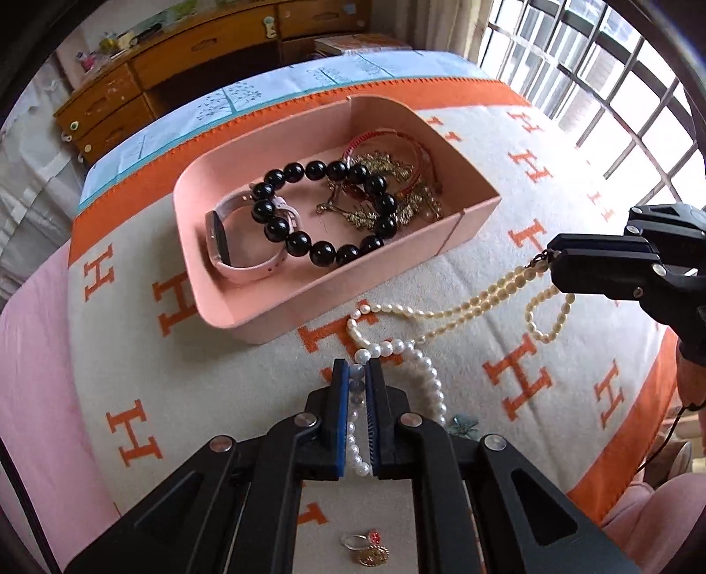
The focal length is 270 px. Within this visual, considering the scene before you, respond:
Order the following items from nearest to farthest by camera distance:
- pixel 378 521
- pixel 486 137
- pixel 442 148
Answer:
pixel 378 521
pixel 442 148
pixel 486 137

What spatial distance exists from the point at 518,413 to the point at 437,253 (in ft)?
0.406

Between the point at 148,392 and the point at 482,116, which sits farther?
the point at 482,116

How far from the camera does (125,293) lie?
16.3 centimetres

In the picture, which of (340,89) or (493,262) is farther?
(340,89)

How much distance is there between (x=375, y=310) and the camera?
16.4 cm

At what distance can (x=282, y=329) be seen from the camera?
5.88 inches

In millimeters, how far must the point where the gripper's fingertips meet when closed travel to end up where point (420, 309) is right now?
62

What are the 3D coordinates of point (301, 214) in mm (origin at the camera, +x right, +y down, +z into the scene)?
(-36, -60, 183)

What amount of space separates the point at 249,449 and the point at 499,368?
0.500ft

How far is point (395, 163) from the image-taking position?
0.189 meters

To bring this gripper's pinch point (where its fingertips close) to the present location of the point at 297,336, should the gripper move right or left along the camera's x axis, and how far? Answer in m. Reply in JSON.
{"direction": "left", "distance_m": 0.032}

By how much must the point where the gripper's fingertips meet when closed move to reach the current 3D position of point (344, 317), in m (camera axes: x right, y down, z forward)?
(-0.004, -0.024, 0.032)

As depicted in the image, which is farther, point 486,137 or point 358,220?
point 486,137

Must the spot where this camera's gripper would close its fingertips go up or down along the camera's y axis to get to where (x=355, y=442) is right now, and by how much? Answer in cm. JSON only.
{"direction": "down", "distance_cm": 4.3}

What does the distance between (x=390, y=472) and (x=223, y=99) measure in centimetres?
39.9

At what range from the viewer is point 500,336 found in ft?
0.527

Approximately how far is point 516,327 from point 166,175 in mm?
332

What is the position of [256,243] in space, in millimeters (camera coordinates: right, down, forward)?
(-65, -39, 175)

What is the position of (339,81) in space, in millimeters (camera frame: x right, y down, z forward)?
(-14, -274, 259)

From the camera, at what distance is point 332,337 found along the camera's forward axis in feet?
0.521

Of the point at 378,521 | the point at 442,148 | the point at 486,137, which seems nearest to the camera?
the point at 378,521

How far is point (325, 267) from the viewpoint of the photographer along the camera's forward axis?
0.527ft

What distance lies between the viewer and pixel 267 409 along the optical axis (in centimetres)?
14.4

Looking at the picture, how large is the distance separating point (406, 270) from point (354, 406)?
91 mm

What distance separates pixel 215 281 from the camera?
0.511 feet

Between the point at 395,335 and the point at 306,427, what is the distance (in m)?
0.094
